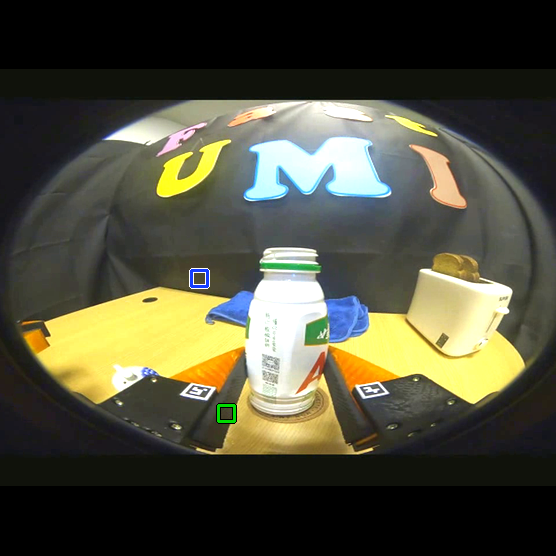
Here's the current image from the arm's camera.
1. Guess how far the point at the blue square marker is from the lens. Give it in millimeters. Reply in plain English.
That's 574mm.
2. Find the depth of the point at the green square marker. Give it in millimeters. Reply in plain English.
Roughly 71mm.
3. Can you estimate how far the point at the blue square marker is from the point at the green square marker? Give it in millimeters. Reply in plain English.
It comes to 556mm.
